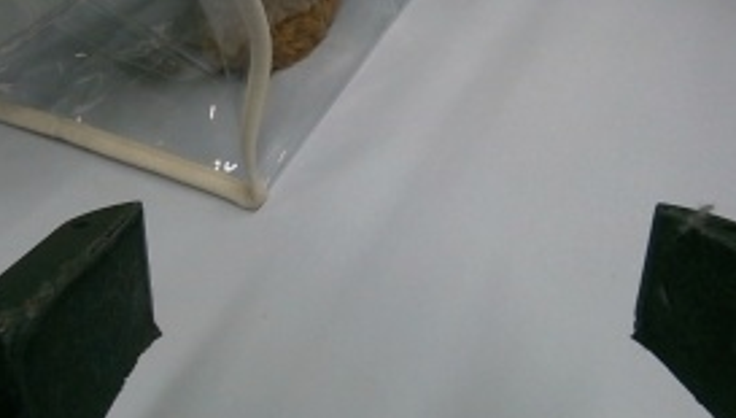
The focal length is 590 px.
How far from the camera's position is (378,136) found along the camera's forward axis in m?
0.287

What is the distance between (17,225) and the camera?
0.247 meters

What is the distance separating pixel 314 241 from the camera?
245 mm

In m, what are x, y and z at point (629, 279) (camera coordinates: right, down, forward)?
(0.103, 0.027, 0.235)

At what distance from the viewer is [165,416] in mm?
197

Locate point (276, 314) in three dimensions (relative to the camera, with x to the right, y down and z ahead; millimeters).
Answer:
(-35, 40, 223)

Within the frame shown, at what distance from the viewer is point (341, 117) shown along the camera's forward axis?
29.5cm

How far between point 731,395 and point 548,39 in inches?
11.41

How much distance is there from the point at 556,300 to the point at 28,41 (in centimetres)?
32.2

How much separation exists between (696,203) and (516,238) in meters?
0.084

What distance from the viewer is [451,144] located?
284mm

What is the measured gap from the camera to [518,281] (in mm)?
234

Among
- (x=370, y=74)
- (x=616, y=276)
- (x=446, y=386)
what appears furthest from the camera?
(x=370, y=74)

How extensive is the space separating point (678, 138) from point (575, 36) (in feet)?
0.295

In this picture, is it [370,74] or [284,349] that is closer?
[284,349]

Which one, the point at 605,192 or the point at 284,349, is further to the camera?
the point at 605,192

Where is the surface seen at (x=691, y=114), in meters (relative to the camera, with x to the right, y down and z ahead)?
(0.162, -0.047, 0.298)

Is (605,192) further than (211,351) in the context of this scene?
Yes

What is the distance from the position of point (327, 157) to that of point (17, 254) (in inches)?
5.50

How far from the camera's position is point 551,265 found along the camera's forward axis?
9.39 inches

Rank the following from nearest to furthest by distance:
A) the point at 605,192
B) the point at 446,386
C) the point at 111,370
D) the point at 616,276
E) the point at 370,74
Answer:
the point at 111,370 < the point at 446,386 < the point at 616,276 < the point at 605,192 < the point at 370,74

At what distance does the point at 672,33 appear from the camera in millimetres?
343

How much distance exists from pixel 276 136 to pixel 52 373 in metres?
0.225
